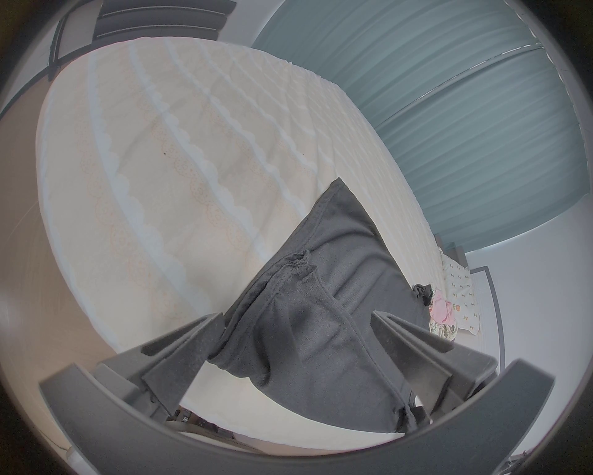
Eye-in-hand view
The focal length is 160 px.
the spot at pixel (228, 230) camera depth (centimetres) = 13.9
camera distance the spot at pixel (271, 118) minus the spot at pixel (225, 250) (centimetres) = 10.0
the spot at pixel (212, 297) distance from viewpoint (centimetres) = 11.4
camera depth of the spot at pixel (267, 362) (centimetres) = 11.7
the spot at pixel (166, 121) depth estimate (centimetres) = 12.0
